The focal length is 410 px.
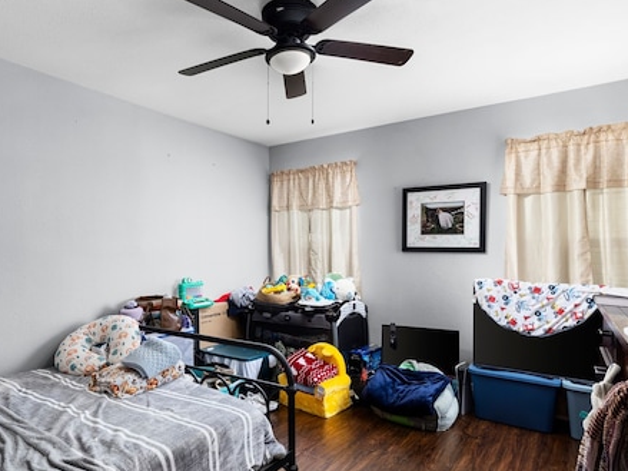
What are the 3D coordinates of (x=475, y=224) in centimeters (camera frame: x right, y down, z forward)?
(139, -9, 383)

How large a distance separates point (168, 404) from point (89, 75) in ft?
7.49

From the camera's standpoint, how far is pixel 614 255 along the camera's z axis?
3.37 meters

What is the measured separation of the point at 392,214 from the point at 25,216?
3.18m

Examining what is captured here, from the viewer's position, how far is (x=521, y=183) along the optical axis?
3647 mm

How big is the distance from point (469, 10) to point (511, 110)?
1.69m

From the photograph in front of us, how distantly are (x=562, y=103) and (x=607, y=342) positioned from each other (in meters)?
1.89

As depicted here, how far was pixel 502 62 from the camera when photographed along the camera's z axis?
2.91 metres

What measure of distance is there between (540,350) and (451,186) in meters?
1.53

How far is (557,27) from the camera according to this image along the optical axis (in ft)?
8.14

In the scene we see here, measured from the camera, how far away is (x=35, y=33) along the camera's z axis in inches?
87.2

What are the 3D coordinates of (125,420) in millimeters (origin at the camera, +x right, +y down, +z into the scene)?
(-918, 897, 1880)

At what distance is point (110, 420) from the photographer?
1872 millimetres

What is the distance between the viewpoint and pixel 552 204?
3.55 meters

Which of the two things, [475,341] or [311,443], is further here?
[475,341]

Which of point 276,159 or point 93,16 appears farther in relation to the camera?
point 276,159

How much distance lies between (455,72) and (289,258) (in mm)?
2571

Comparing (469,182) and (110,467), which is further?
(469,182)

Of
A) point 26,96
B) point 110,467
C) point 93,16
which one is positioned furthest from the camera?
point 26,96

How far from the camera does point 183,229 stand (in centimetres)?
381

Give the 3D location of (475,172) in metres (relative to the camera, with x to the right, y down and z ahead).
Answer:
(1.39, -0.54, 3.84)

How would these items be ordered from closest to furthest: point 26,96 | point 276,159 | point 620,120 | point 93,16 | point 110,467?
point 110,467 → point 93,16 → point 26,96 → point 620,120 → point 276,159

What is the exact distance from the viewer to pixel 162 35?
230 centimetres
